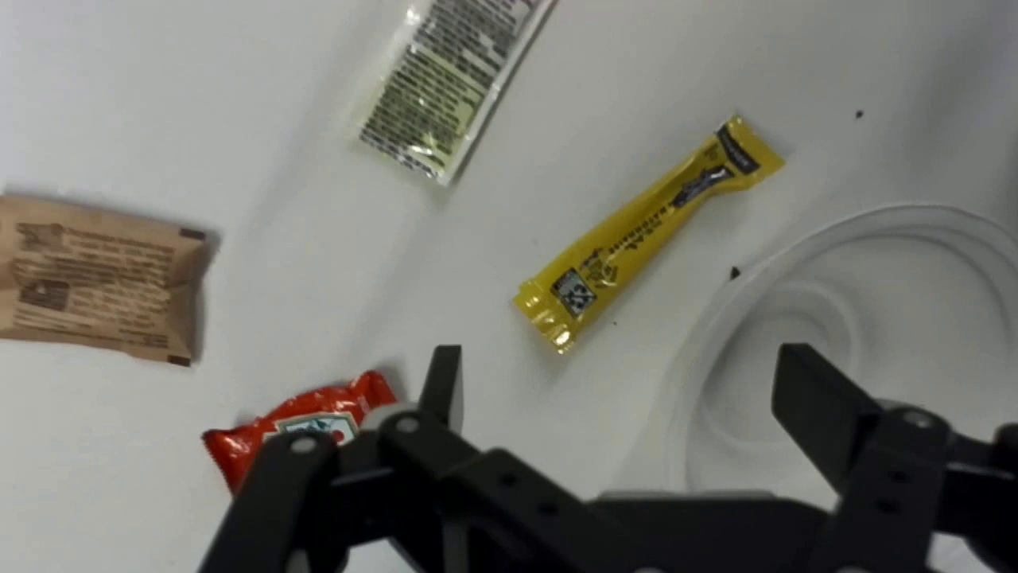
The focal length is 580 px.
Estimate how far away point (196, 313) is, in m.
0.196
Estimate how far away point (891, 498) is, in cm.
8.6
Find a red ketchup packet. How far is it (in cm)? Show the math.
Position in the image: (330, 408)
Endpoints: (217, 464), (387, 385)
Size in pixels = sqrt((387 - 217)^2 + (464 - 385)^2) = 187 px
True size ≈ 6.5 cm
Distance = focal length * true size / size in pixels = 580 * 6.5 / 187 = 20.2 cm
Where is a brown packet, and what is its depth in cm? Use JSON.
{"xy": [100, 267], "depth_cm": 17.9}
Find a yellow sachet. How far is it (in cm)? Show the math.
Position in the image: (567, 295)
Endpoints: (535, 325), (756, 135)
Size in pixels = sqrt((756 - 535)^2 + (325 - 135)^2) = 291 px
True size ≈ 10.9 cm
Distance = focal length * true size / size in pixels = 580 * 10.9 / 291 = 21.7 cm
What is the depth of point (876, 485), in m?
0.089
